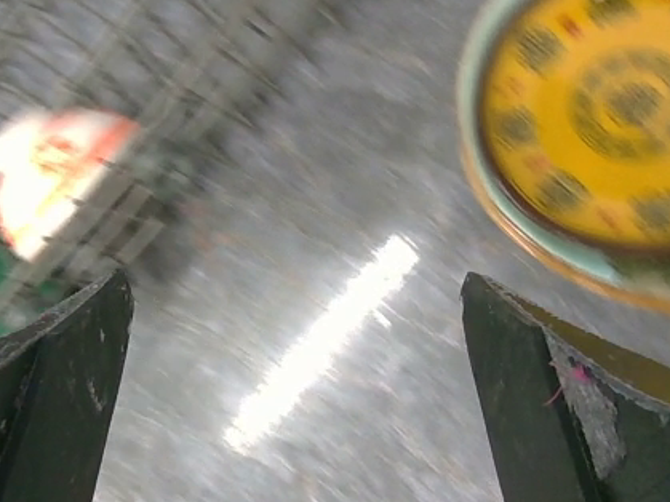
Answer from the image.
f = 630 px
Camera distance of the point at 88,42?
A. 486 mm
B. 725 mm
A
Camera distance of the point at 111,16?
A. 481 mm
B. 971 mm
A
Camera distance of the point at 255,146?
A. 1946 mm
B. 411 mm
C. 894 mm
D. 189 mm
B
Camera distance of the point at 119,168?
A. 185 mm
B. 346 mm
B
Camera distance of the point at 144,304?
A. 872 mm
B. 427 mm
B
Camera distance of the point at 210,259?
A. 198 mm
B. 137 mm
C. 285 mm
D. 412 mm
D
